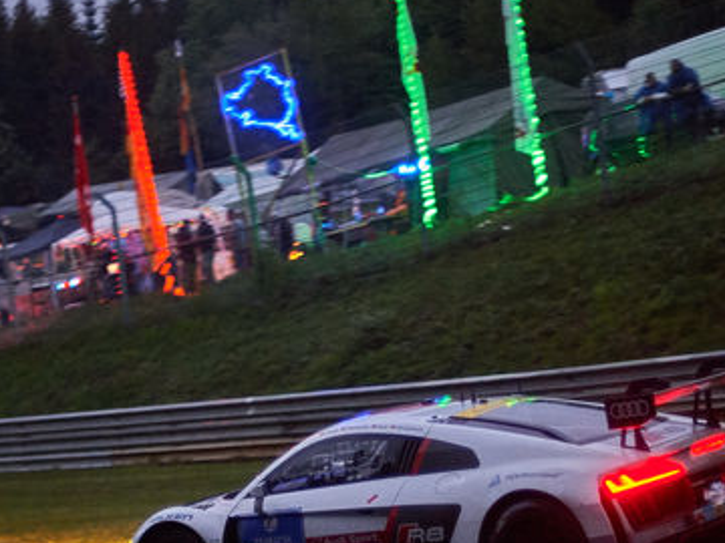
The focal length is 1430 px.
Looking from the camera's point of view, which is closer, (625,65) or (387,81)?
(625,65)

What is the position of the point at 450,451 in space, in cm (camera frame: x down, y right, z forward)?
(106, 51, 841)

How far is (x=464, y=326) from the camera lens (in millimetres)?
21543

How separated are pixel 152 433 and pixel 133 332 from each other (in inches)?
285

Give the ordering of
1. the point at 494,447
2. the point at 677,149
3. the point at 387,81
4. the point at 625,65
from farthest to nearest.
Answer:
the point at 387,81
the point at 625,65
the point at 677,149
the point at 494,447

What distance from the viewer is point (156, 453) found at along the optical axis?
67.8 feet

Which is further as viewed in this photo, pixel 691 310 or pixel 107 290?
pixel 107 290

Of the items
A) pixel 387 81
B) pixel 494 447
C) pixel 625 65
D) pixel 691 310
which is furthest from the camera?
pixel 387 81

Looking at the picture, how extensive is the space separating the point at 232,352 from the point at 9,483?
17.0 ft

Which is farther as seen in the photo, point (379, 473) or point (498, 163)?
point (498, 163)

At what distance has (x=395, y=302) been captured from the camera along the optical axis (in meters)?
23.4

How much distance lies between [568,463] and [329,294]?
57.5 feet

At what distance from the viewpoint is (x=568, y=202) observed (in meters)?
23.6

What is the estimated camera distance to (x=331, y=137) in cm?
3223

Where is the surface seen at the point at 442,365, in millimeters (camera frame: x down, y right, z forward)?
(1364, 1155, 20866)

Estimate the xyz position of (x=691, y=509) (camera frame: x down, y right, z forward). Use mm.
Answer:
(1296, 1784, 7834)

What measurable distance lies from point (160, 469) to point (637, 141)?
947 cm

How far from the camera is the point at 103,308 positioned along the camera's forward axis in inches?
1124

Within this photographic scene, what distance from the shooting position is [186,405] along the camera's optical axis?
20.2 metres

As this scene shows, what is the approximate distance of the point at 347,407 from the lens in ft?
60.9

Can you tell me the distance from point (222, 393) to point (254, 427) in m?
4.42

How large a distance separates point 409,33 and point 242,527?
20286 millimetres

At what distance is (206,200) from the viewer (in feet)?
161
